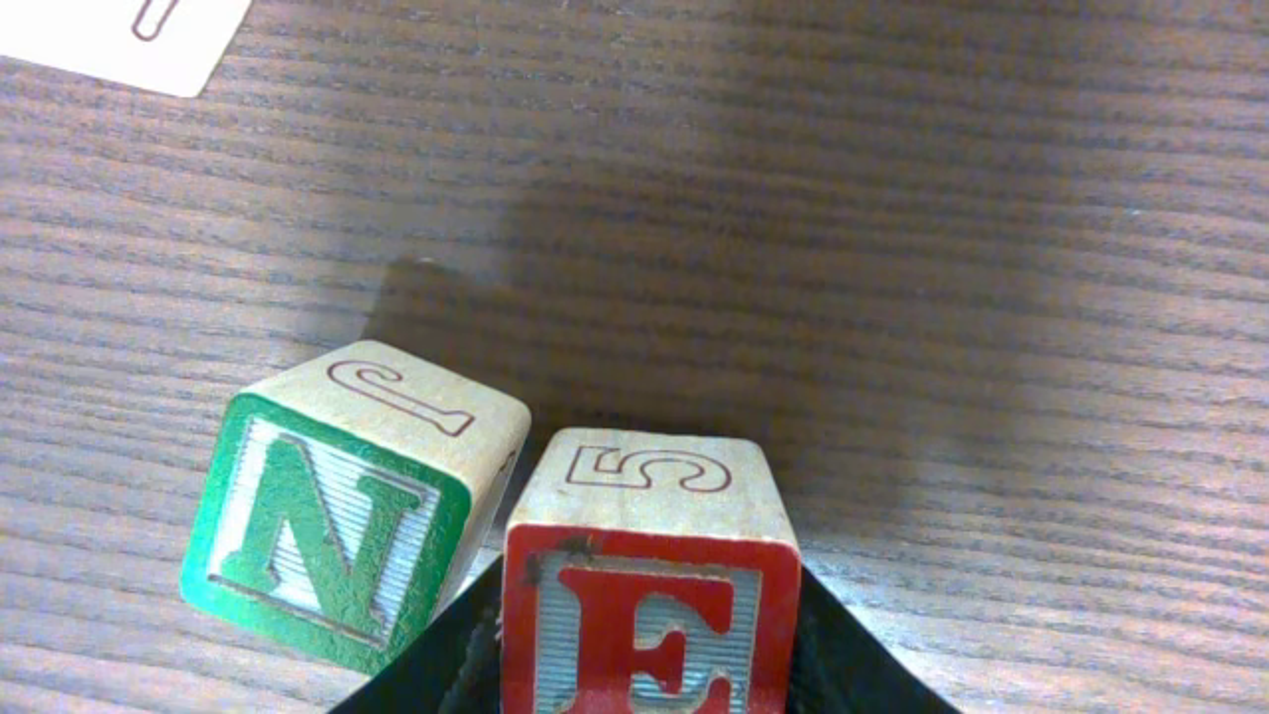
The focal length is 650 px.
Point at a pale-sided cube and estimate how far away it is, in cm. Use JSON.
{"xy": [655, 562], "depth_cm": 6.5}
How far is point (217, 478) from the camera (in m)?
0.07
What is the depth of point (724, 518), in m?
0.07
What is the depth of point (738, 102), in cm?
8.8
